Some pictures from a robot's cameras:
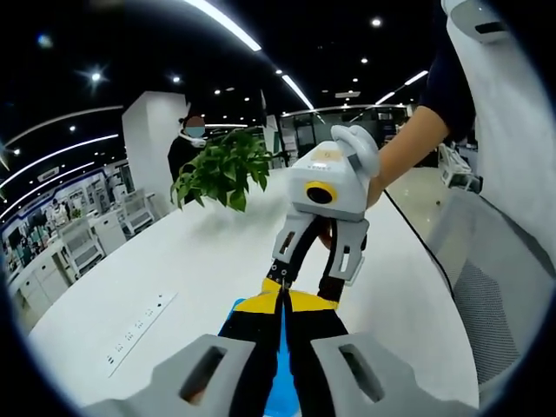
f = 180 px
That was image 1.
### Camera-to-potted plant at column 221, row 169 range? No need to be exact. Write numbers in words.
Fifty-five centimetres

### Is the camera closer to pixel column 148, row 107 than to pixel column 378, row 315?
No

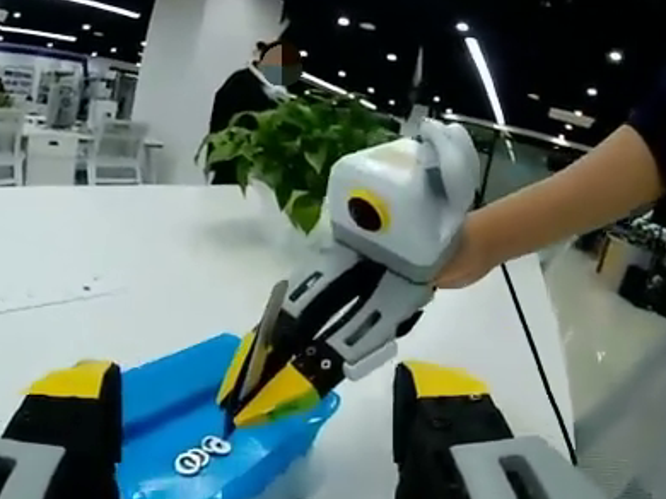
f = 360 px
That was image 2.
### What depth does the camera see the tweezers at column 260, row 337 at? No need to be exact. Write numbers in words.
Nineteen centimetres

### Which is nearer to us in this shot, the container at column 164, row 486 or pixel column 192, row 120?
The container at column 164, row 486

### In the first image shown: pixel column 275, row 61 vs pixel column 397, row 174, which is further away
Pixel column 275, row 61

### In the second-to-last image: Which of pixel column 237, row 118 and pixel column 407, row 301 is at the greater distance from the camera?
Pixel column 237, row 118

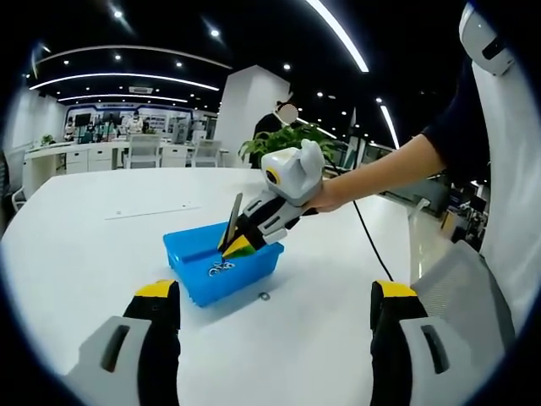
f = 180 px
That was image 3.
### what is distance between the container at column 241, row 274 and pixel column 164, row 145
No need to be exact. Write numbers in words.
Two hundred sixty-seven centimetres

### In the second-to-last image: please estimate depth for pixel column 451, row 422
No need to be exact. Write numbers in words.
Eight centimetres

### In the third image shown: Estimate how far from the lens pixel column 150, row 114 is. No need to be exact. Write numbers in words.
Four hundred three centimetres

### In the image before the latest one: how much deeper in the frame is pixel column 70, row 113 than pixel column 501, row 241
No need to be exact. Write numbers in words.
Two hundred twenty-three centimetres

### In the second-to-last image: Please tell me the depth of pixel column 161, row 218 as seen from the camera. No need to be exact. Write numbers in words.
Seventy-five centimetres

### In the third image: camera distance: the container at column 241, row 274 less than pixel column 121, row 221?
Yes

